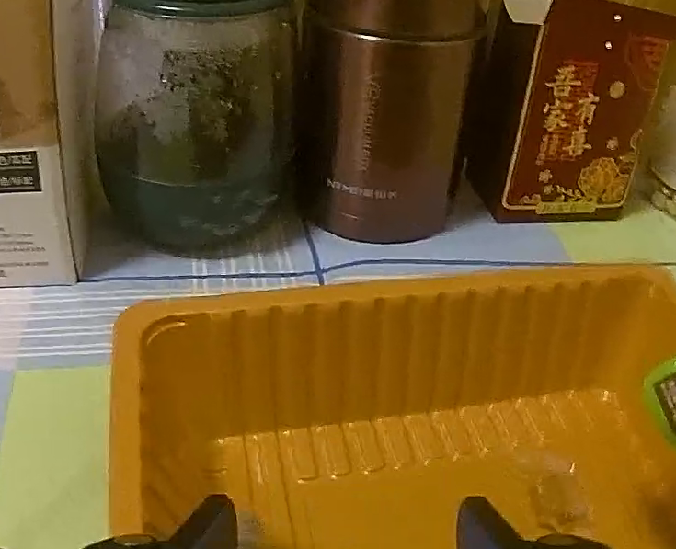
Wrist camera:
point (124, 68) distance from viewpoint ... 35.0 centimeters.
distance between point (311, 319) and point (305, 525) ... 8.9 centimeters.
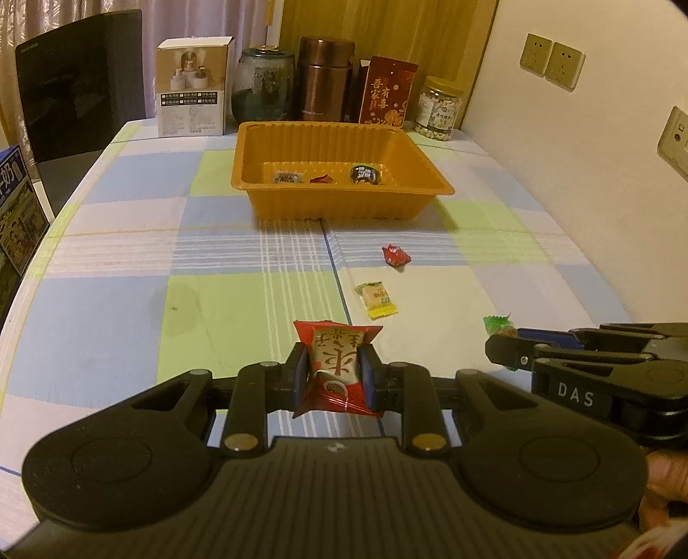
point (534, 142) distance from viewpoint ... 54.7 centimeters.
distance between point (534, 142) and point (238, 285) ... 64.1 centimeters.
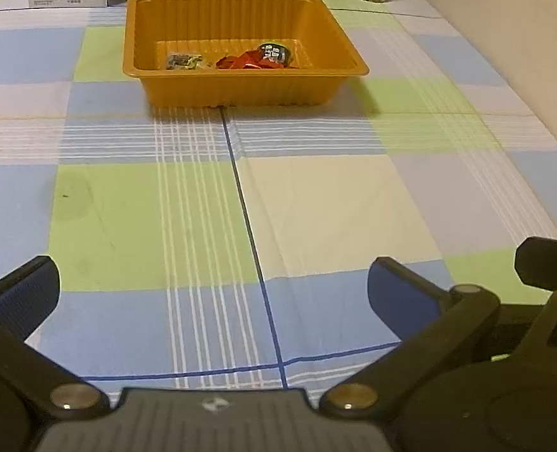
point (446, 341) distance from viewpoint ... 8.2 centimeters.
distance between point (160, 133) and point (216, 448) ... 46.4 centimeters.
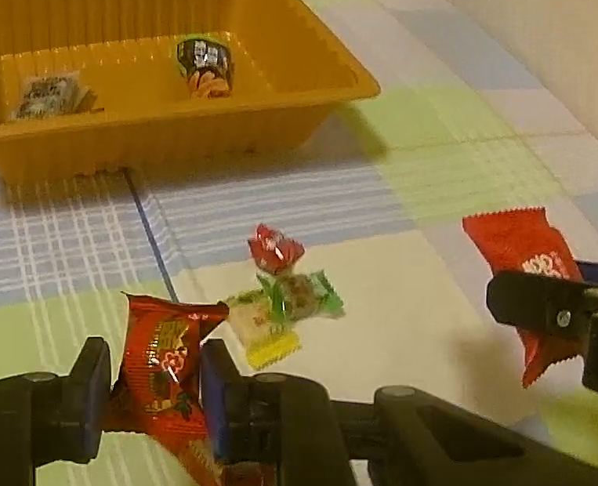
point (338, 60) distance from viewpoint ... 39.4 centimeters.
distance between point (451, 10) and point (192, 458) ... 61.1 centimeters.
